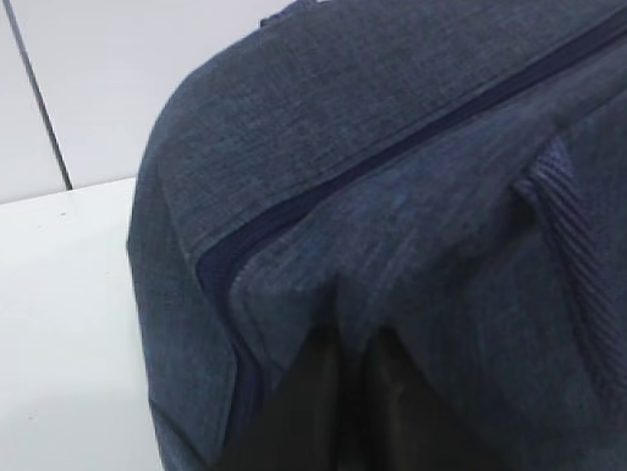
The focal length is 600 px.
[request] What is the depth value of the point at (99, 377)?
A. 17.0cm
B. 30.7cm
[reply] B. 30.7cm
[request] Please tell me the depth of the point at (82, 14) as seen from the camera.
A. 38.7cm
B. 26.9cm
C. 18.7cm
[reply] A. 38.7cm
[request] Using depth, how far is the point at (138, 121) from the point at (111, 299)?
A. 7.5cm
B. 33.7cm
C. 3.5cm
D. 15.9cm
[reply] D. 15.9cm
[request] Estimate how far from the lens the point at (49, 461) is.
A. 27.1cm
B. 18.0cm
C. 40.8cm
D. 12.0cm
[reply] A. 27.1cm
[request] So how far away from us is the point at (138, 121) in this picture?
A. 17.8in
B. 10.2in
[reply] A. 17.8in
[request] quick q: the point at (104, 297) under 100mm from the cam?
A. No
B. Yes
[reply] A. No
